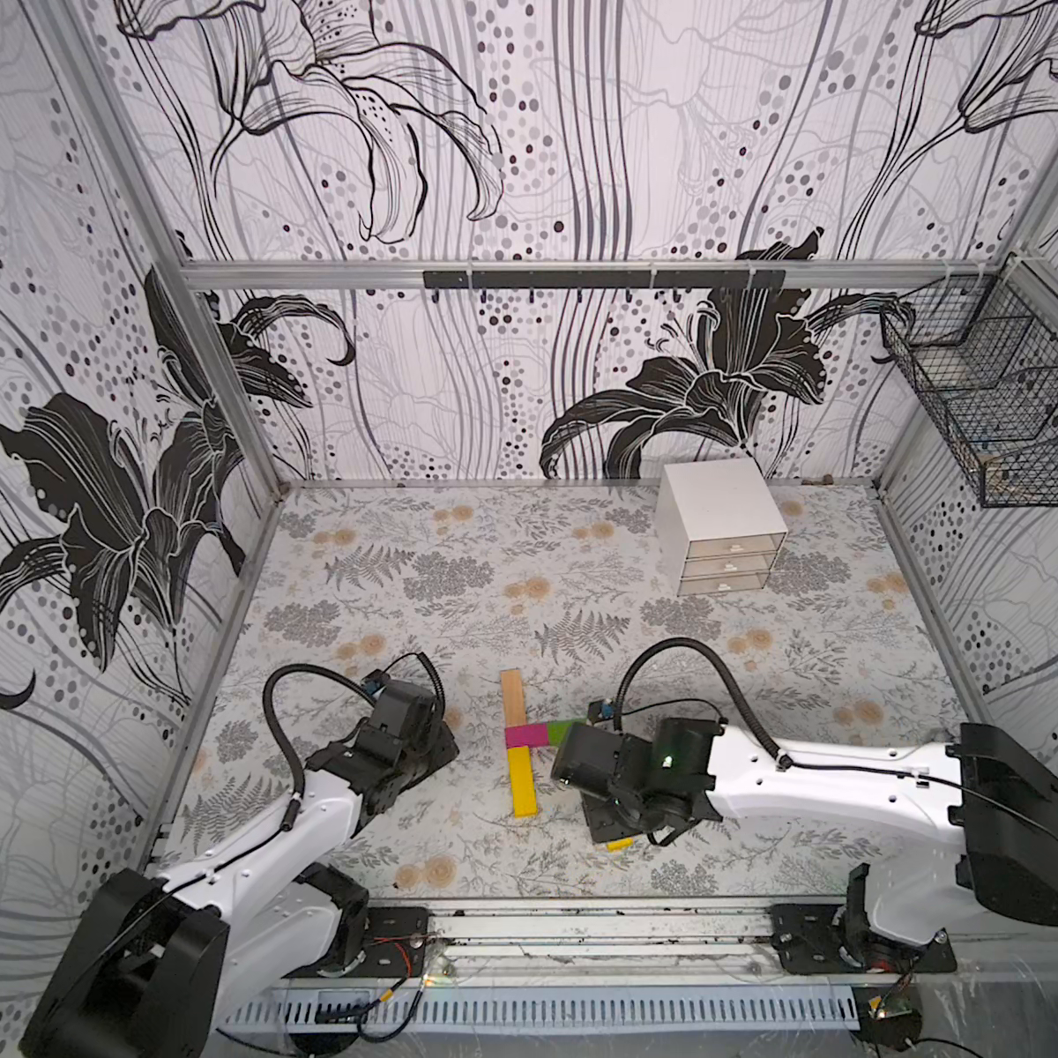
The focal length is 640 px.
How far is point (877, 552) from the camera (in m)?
1.134
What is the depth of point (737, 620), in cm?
104.7
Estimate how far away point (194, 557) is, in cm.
101.6
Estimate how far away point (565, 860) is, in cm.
81.5
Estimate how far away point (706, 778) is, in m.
0.526
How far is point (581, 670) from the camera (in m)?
0.986
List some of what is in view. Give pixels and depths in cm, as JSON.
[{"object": "wooden building block", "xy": [513, 687], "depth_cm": 95.6}, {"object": "white drawer cabinet", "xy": [721, 525], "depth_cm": 98.1}]
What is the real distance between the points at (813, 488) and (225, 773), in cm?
110.3
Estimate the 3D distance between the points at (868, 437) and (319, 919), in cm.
114.7
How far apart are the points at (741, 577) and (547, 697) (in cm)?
37.8
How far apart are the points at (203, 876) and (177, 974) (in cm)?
6.6
